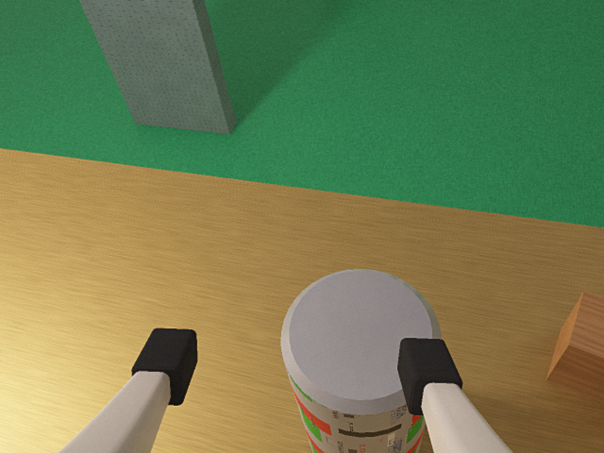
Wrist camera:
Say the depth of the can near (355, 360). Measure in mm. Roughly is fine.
In camera coordinates, the can near (355, 360) has a depth of 197 millimetres.
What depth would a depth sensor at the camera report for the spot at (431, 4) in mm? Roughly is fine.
The range from the camera to the spot at (431, 4) is 2161 millimetres.
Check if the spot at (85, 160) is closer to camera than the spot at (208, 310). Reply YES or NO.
NO.
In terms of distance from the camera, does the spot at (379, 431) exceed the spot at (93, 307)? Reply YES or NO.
NO.
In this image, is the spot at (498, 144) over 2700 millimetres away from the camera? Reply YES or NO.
NO.
